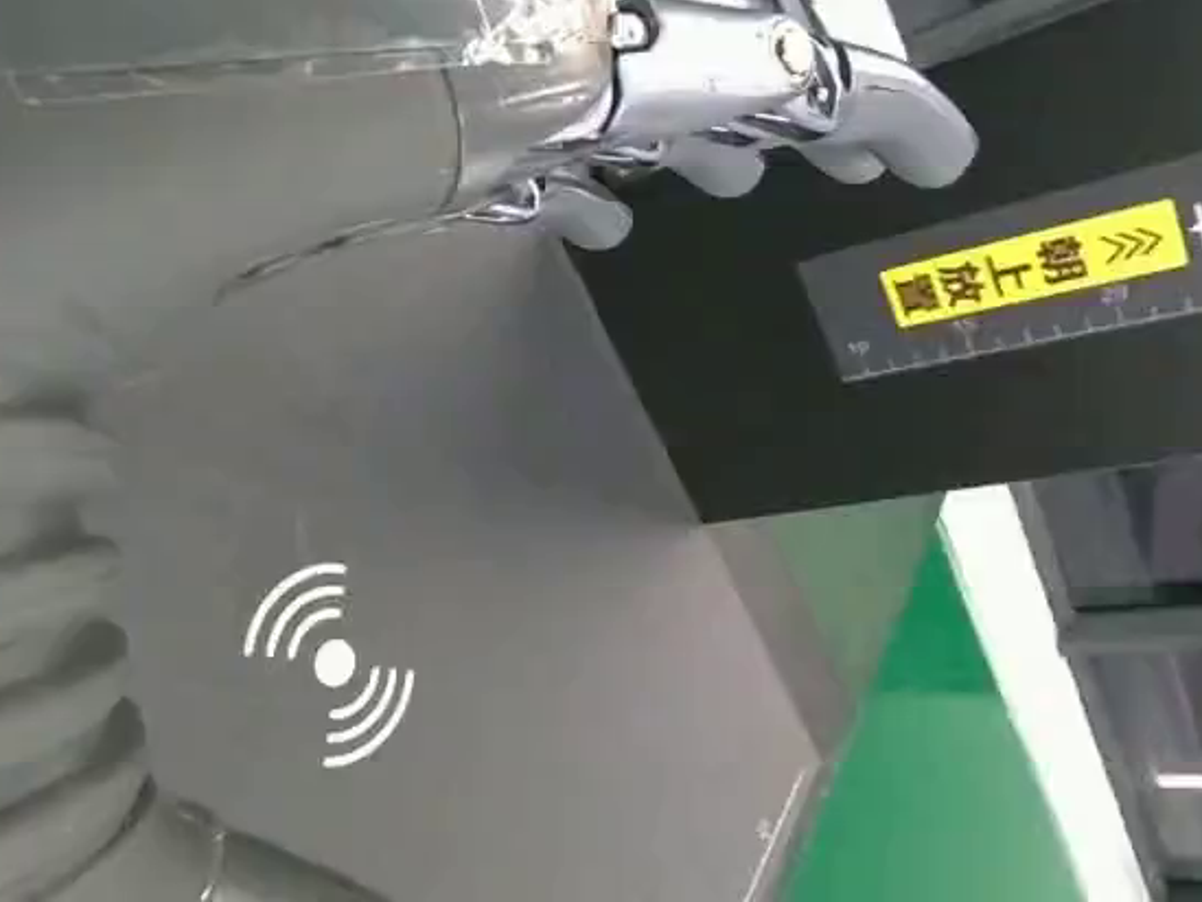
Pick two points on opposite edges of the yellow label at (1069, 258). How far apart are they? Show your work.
Physical size ≈ 8.8 cm
Edges: (888, 304), (1183, 230)
Size in pixels = √((1183 − 888)² + (304 − 230)²) = 304 px
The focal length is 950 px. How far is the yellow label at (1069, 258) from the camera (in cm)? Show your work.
Depth = focal length × physical size / size in pixels = 950 × 8.8 / 304 = 27.5 cm
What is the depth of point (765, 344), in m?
0.332
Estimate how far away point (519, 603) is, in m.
0.303
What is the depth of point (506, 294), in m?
0.324
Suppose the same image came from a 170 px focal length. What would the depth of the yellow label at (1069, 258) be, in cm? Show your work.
Depth = focal length × physical size / size in pixels = 170 × 8.8 / 304 = 4.9 cm
